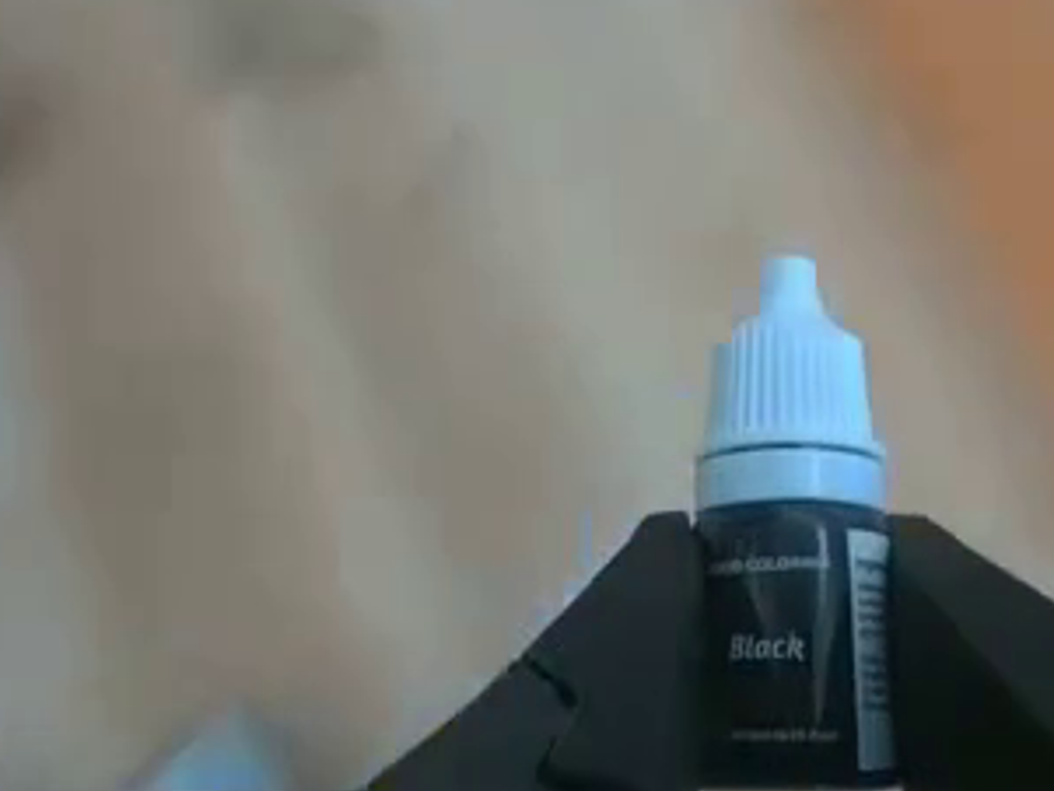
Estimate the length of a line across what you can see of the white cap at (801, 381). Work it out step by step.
Actual size ≈ 1.4 cm
Opposite edges: (713, 383), (867, 380)
Size in pixels = sqrt((867 - 713)^2 + (383 - 380)^2) = 154 px
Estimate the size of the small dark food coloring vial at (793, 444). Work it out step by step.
Actual size ≈ 4.9 cm
Opposite edges: (791, 257), (798, 785)
Size in pixels = sqrt((798 - 791)^2 + (785 - 257)^2) = 528 px
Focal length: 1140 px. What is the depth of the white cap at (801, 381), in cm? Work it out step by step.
Distance from the camera = focal length * actual size / size in pixels = 1140 * 1.4 / 154 = 10.4 cm
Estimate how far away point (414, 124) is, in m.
0.214
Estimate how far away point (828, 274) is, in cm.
22.1
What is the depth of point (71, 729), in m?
0.156
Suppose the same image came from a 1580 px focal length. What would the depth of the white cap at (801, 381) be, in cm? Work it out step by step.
Distance from the camera = focal length * actual size / size in pixels = 1580 * 1.4 / 154 = 14.4 cm
